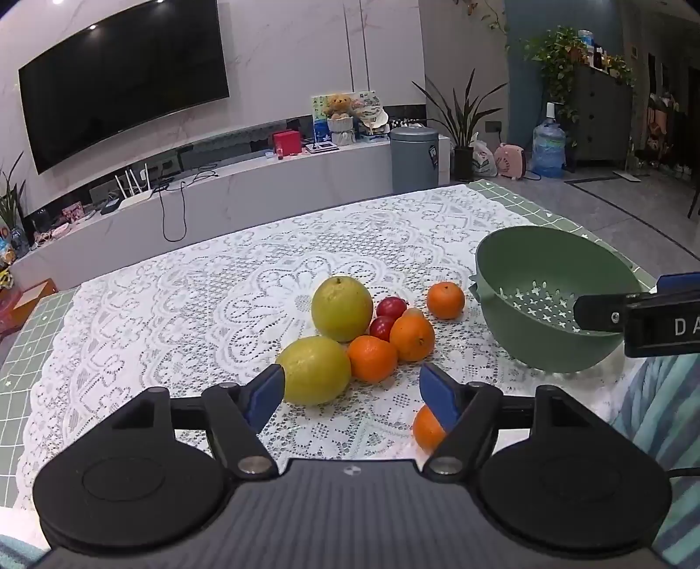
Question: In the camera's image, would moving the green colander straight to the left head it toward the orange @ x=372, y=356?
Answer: Yes.

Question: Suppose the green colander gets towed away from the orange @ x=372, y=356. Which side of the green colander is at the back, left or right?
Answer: Left.

